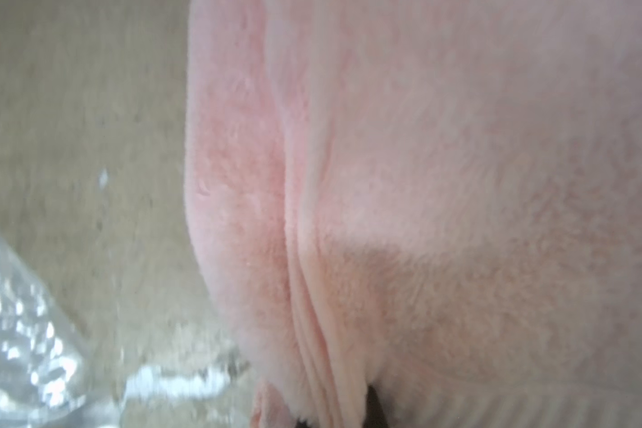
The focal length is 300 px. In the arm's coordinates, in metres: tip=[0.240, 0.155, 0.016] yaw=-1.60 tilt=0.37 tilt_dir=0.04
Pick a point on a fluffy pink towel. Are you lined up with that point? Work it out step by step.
Fluffy pink towel: at (480, 145)
Spot straight below the gripper: (339, 405)
Offset right in the image: about 0.039 m
Offset up in the image: about 0.074 m
Image right, in the arm's axes = (cos(yaw), sin(yaw)) = (cos(-1.60), sin(-1.60)) = (-0.029, -1.000)
Image up, in the arm's axes = (-sin(yaw), cos(yaw)) = (1.000, -0.029)
Move = offset right * image right + offset up * image up = 0.039 * (-0.029, -1.000) + 0.074 * (1.000, -0.029) = (0.073, -0.041) m
Target = tip + move = (0.240, 0.155) + (0.073, -0.041) = (0.313, 0.114) m
Length of the move = sqrt(0.073^2 + (-0.041)^2) = 0.084 m
Lined up (within 0.02 m)? 0.084 >= 0.02, so no
